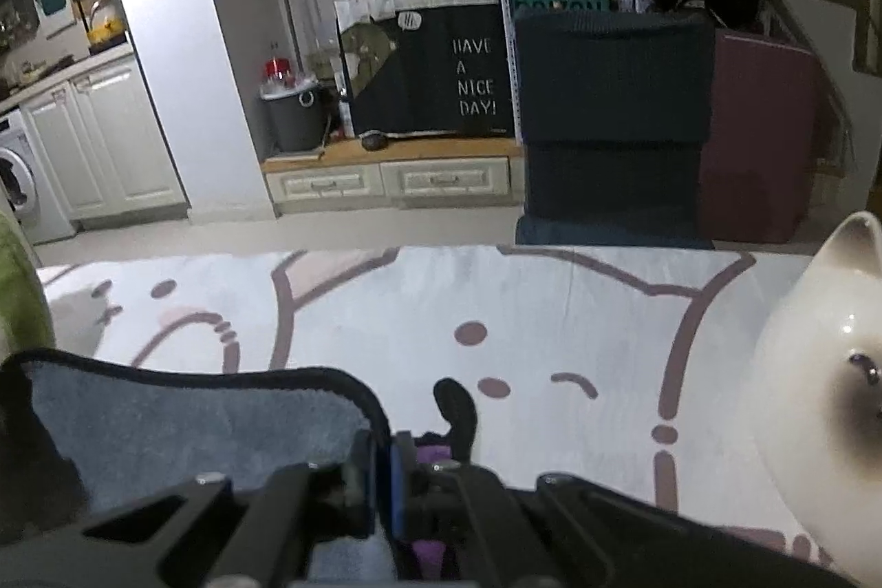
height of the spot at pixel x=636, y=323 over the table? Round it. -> approx. 0.00 metres
